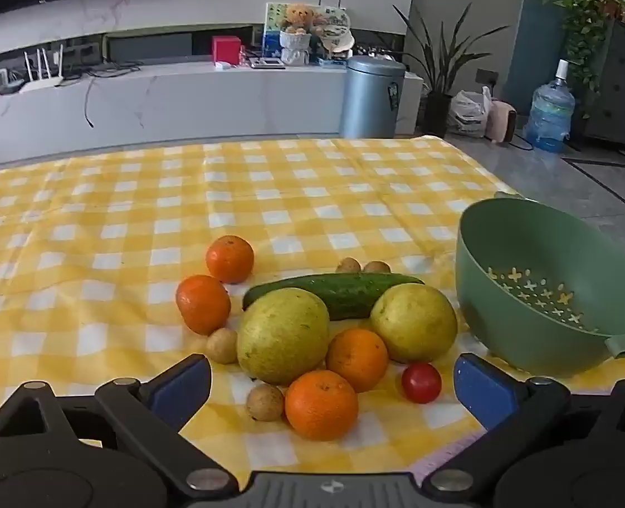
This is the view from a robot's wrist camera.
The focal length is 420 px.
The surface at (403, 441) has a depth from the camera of 25.1 centimetres.
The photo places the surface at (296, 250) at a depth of 42.2 centimetres.
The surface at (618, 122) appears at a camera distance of 225.5 centimetres.
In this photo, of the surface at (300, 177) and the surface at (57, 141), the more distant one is the surface at (57, 141).
